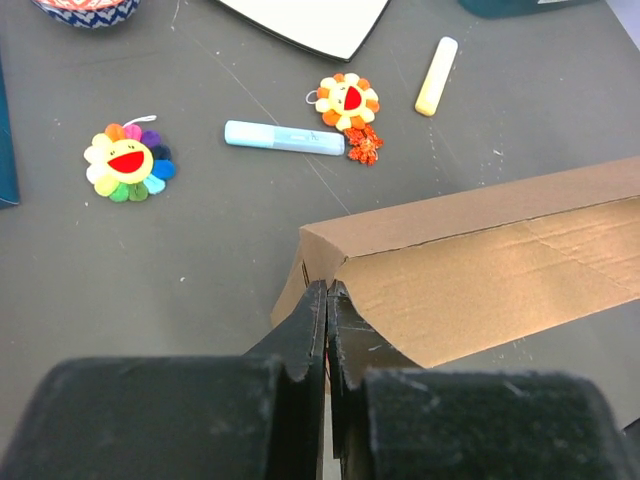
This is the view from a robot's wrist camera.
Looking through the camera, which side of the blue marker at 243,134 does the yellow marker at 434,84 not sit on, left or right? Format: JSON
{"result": "left"}
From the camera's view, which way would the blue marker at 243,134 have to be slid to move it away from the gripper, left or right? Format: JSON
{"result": "left"}
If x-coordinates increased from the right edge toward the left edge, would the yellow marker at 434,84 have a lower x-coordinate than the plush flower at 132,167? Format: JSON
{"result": "yes"}
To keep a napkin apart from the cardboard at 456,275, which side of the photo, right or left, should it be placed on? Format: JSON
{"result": "left"}
